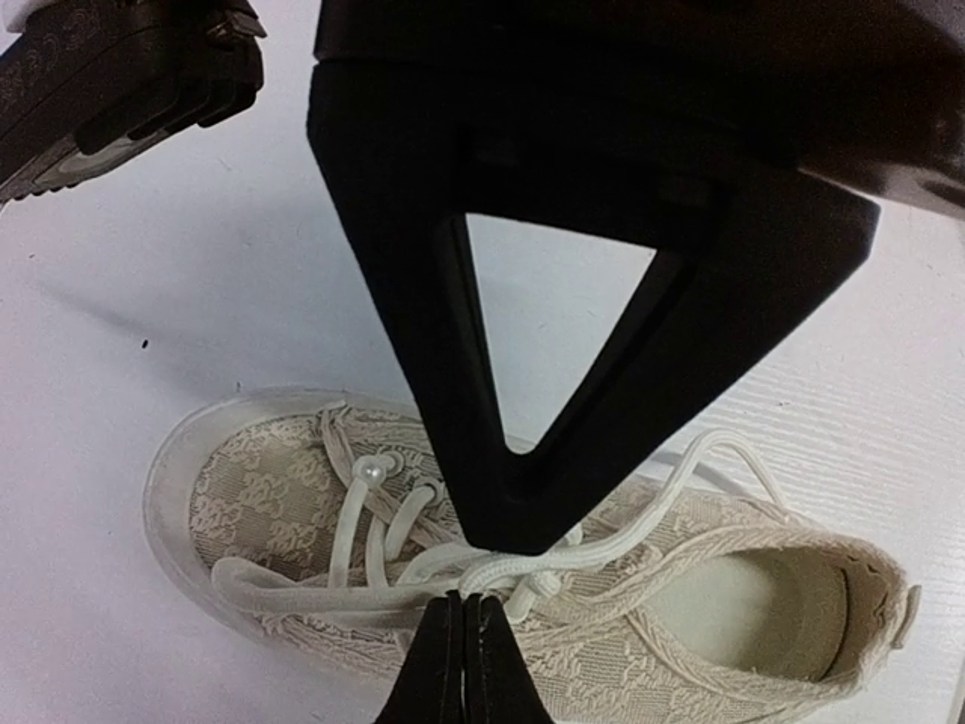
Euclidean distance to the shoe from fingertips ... 8.2 centimeters.
